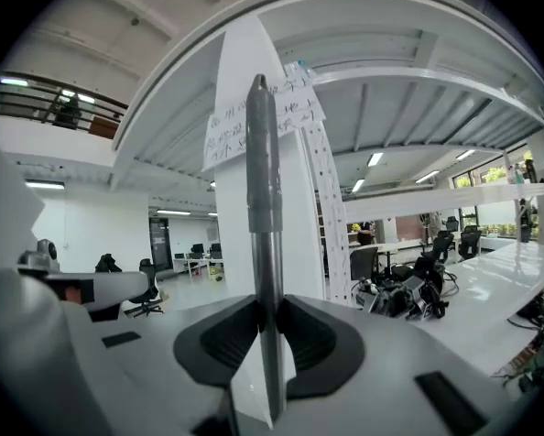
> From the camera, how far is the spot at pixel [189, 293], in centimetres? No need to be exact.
302 centimetres.
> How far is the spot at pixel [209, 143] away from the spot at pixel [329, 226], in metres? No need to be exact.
0.36 metres.
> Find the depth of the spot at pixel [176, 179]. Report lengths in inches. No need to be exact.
92 inches.
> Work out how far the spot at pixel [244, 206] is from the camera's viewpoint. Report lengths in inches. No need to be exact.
11 inches.
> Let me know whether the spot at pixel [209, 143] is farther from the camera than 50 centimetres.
No.
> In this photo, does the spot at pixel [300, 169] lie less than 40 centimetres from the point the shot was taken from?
Yes.
